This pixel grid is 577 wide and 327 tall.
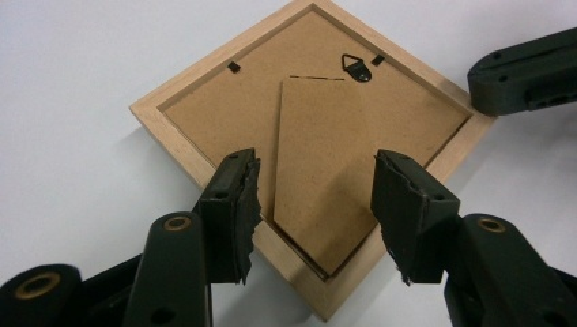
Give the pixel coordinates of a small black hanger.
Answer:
(355, 66)

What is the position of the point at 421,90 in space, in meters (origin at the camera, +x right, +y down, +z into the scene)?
(0.065, -0.036, 0.144)

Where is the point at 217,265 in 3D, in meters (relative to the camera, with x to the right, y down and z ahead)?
(-0.018, 0.025, 0.074)

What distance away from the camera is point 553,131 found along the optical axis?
16.9 centimetres

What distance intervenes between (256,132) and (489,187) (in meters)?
0.12

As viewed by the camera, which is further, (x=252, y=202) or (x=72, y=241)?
(x=72, y=241)

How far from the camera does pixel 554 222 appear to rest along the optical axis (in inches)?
5.77

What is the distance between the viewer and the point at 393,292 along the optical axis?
0.430 feet

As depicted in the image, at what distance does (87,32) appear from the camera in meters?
0.19

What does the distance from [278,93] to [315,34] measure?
0.04 meters

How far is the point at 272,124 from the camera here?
135 mm

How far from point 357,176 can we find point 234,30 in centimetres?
14.0

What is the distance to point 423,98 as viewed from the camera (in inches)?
5.59

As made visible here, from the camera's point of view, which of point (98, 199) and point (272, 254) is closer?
point (272, 254)

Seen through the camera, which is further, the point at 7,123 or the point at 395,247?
the point at 7,123

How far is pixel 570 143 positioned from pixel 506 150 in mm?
39

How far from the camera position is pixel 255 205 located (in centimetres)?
9.3

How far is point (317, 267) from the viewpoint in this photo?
10.7cm
